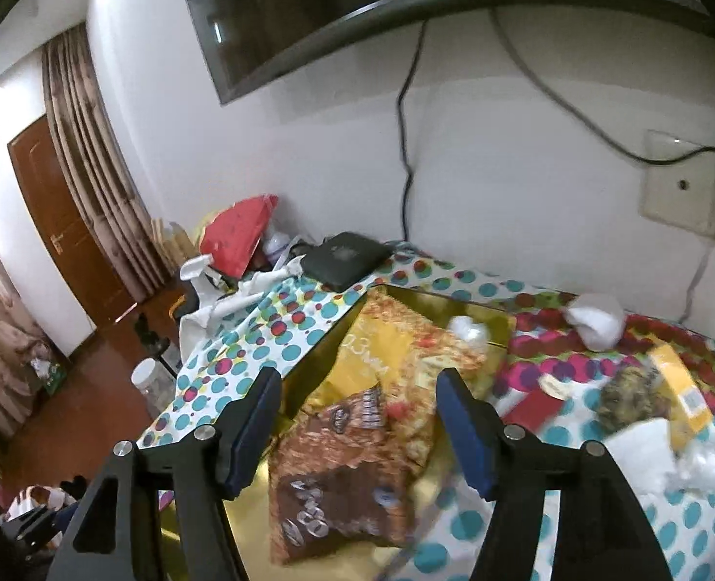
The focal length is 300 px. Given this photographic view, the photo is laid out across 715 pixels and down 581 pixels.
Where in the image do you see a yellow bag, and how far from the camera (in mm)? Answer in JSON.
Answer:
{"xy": [375, 350], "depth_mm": 233}

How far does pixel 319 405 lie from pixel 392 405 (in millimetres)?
61

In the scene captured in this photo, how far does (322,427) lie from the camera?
0.199 m

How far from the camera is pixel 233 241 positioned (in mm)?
546

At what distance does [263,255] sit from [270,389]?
51.1 centimetres

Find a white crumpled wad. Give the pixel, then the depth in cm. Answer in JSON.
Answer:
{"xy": [467, 328], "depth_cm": 23.7}

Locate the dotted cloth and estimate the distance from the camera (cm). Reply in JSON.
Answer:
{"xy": [467, 521], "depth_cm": 15.5}

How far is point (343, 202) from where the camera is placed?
1.558 ft

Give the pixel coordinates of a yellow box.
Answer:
[676,384]

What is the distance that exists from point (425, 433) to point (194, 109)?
0.854m

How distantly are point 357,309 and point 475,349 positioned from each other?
127mm

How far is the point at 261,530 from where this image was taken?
6.92 inches

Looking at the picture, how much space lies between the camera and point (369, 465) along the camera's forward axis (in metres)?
0.157

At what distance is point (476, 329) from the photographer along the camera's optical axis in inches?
9.18

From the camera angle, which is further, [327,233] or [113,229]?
[113,229]

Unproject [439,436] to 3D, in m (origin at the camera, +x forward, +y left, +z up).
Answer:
(0.192, -0.059, -0.105)

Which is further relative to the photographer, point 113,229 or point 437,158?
point 113,229

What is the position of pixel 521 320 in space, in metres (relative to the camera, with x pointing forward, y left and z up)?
(0.287, -0.176, -0.032)

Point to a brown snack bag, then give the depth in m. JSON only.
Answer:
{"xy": [345, 477], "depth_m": 0.158}

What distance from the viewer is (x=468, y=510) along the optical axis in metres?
0.161

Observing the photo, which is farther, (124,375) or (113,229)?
(113,229)

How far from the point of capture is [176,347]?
0.502 meters

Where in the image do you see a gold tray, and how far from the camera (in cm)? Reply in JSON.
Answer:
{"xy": [439, 301], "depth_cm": 27.5}
